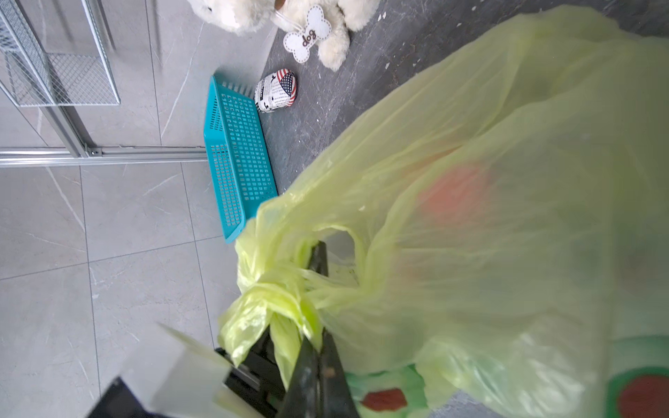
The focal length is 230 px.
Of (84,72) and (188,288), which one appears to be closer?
(84,72)

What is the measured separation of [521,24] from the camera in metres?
0.169

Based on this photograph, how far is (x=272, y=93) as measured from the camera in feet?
1.469

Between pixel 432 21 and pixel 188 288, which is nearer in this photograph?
pixel 432 21

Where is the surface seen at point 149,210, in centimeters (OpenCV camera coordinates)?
(-52.6, 0.2, 71.4)

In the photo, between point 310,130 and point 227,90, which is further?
point 227,90

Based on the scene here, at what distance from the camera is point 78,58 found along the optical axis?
0.420 metres

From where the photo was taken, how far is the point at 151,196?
2.390 ft

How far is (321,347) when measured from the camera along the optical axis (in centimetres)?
8.1

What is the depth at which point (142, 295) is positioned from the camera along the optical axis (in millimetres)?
643

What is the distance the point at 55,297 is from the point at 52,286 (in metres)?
0.028

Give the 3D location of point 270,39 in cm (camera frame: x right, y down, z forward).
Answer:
(-11.5, -35.4, 52.5)

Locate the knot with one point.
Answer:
[274,292]

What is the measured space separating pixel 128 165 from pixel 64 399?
561 millimetres

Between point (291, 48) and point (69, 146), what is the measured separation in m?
0.686

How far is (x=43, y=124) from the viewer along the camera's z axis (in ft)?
1.786

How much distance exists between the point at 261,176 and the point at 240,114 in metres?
0.148

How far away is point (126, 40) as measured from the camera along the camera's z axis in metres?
0.449
